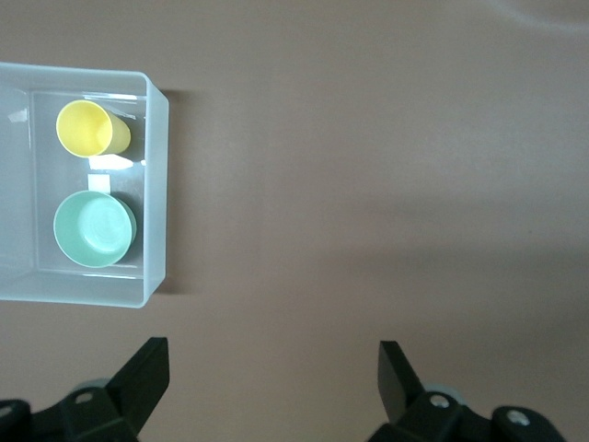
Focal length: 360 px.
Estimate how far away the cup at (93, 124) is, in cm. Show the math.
Real size ≈ 8.1 cm
Opposite edges: (93, 102), (93, 156)
Size in pixels = 156 - 102 = 54 px
Depth = focal length · real size / size in pixels = 360 · 8.1 / 54 = 54.0 cm
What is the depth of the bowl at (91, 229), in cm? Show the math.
Real size ≈ 11.8 cm
Opposite edges: (76, 263), (110, 195)
Size in pixels = √((110 - 76)² + (263 - 195)²) = 76 px
Depth = focal length · real size / size in pixels = 360 · 11.8 / 76 = 55.9 cm
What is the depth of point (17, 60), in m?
0.553
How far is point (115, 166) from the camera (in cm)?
57.4
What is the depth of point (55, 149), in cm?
57.0
